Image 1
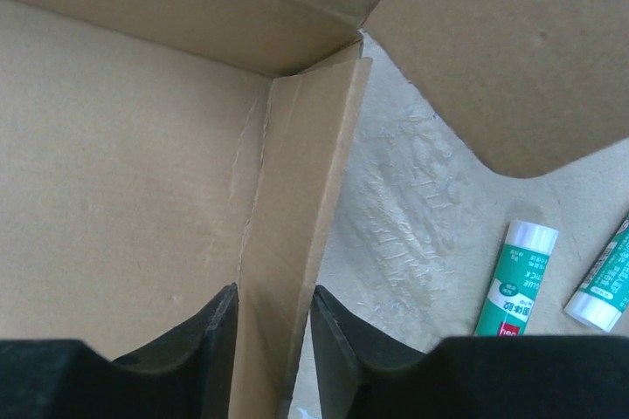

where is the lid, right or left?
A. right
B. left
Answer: A. right
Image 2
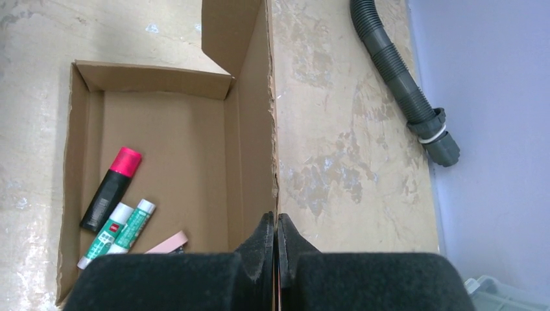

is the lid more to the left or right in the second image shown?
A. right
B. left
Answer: B. left
